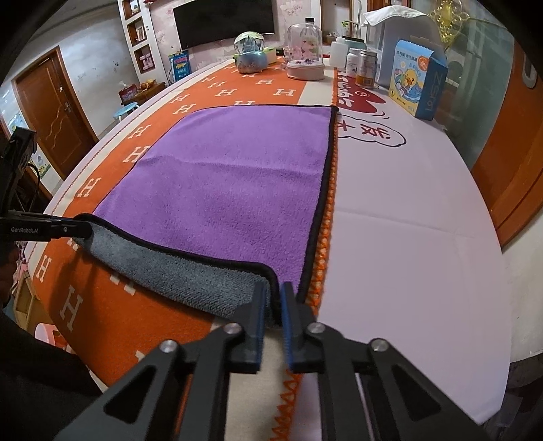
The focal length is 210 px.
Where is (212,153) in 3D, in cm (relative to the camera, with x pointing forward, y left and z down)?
(25.1, 7.8, -10.4)

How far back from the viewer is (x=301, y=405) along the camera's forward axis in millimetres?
105

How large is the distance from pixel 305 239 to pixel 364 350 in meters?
0.114

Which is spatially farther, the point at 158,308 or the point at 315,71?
the point at 315,71

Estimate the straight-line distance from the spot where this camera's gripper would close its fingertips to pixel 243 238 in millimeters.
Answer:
63

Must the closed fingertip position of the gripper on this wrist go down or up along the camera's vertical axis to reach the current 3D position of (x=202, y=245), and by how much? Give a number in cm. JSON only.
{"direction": "up", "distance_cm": 2.6}

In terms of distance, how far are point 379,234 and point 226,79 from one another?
62.1cm

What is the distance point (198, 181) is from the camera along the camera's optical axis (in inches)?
8.78

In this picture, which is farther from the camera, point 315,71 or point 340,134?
point 315,71

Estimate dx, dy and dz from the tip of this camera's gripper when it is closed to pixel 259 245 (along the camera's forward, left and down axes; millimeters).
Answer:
(42, 12, -26)

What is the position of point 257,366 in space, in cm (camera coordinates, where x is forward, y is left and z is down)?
(6.4, 0.5, 4.8)

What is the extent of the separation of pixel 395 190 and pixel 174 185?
10.16 inches

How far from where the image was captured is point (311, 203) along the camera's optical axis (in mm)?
192

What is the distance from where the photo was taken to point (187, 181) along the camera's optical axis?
22.4cm

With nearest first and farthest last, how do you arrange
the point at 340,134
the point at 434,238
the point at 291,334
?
the point at 291,334 → the point at 434,238 → the point at 340,134

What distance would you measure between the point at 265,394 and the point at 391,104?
0.557 metres

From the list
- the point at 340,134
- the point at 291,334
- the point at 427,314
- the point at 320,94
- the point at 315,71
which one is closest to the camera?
the point at 291,334

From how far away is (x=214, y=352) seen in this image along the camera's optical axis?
0.063 m

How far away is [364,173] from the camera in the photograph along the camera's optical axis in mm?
222

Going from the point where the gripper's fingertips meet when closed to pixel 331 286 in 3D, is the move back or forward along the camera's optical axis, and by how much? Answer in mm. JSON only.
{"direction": "forward", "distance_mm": 25}

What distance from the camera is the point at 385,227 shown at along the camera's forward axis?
180 millimetres

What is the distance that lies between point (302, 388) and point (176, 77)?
291.8 cm

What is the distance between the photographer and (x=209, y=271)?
0.504ft

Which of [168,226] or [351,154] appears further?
[351,154]

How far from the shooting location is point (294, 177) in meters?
0.214

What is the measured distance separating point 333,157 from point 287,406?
25.7 cm

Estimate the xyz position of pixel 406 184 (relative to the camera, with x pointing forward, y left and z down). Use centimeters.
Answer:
(21.1, -16.4, -6.0)
